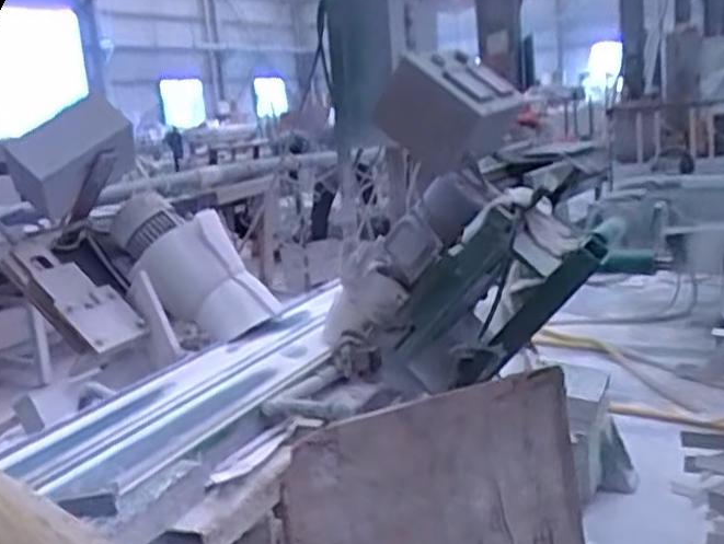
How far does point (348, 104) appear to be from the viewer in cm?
232.3

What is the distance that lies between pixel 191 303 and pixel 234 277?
123 millimetres

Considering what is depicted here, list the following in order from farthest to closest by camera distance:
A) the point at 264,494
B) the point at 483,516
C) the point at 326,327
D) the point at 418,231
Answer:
1. the point at 326,327
2. the point at 418,231
3. the point at 483,516
4. the point at 264,494

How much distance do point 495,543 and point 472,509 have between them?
80 millimetres

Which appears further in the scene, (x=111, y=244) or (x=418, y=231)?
(x=111, y=244)

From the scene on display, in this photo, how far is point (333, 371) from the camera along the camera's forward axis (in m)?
1.60

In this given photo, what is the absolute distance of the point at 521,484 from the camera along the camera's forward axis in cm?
143.1

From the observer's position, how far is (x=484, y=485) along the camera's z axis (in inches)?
55.69

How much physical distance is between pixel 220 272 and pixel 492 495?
0.84 meters

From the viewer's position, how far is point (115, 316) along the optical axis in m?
1.79

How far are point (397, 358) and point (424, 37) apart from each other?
1.07 meters

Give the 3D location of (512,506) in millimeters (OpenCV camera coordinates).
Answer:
(274, 428, 1433)

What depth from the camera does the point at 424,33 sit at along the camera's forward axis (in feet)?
7.25

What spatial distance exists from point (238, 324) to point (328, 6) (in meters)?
1.05

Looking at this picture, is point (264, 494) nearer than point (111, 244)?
Yes

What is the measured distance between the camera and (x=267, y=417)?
139.8 cm

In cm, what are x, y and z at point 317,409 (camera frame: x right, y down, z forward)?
(-7.9, 24.3, 138.3)

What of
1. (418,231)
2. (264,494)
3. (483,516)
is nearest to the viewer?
(264,494)

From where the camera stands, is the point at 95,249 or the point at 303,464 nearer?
the point at 303,464

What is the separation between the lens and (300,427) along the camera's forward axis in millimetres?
1357

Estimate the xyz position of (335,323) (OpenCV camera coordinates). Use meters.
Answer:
(-0.060, 0.117, 1.780)

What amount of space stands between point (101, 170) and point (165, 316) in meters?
0.36

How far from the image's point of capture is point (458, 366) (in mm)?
1454
